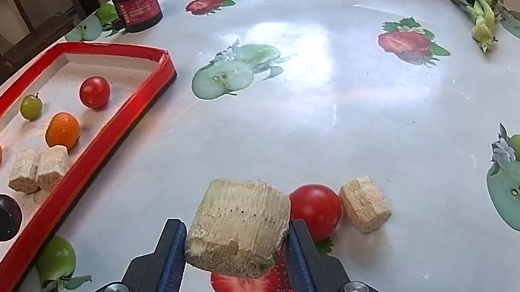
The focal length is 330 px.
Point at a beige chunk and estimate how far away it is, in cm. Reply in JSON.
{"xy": [237, 228], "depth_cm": 10.6}
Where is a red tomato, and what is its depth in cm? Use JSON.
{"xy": [315, 206], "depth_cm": 16.8}
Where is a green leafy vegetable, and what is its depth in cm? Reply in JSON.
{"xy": [476, 5], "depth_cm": 28.1}
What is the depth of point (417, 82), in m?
0.247
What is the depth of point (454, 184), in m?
0.181
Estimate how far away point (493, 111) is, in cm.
20.9
